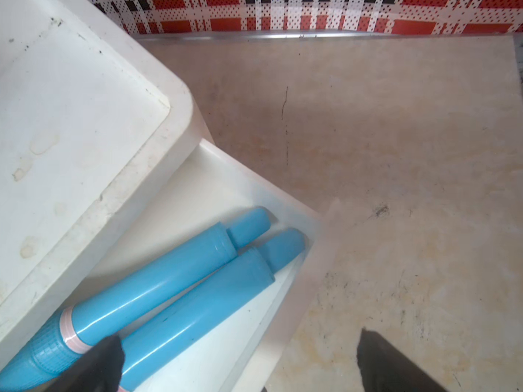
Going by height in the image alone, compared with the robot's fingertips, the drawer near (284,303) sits higher.
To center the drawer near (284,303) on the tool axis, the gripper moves 2.7 cm to the right and 2.5 cm down.
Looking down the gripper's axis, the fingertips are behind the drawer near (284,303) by 5.1 cm.
